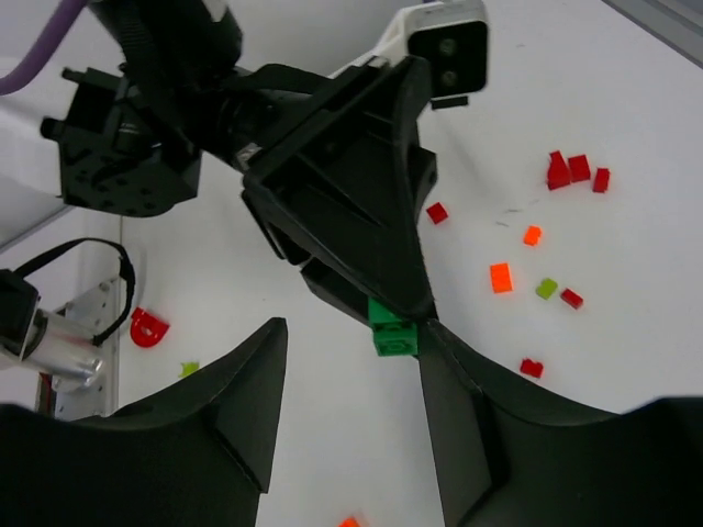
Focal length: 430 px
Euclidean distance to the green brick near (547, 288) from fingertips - 26.3 cm
